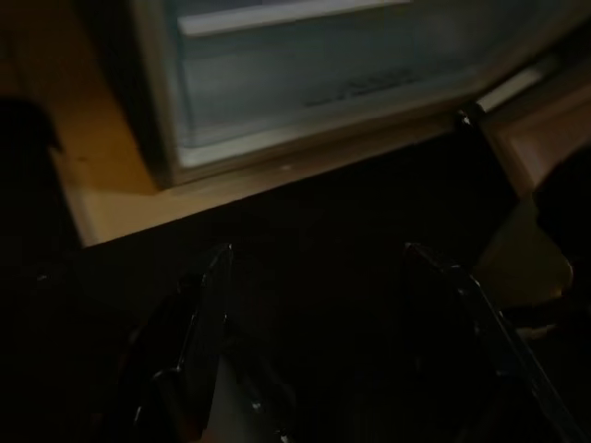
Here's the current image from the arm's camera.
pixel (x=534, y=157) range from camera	24.6 in
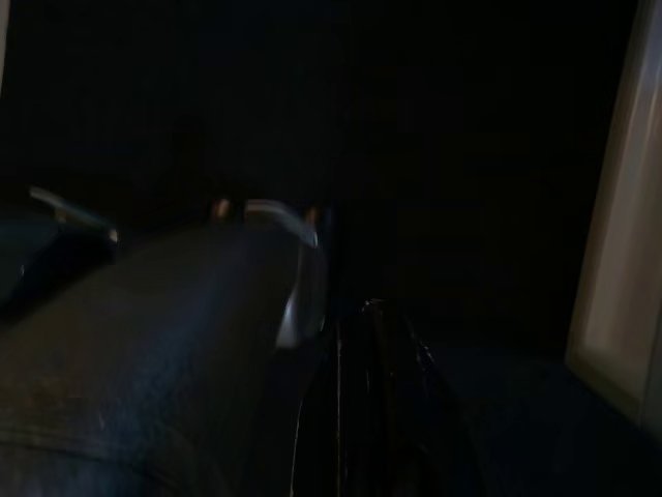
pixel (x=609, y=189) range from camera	23.4 in
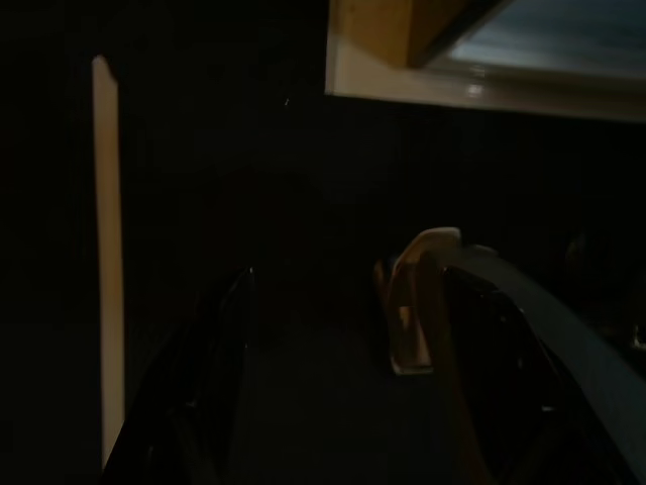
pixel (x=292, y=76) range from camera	22.9 in
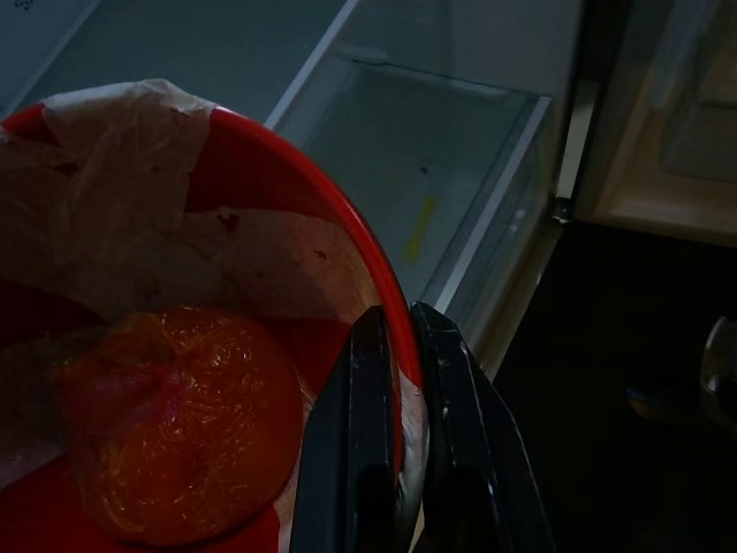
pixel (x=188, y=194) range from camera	4.6 in
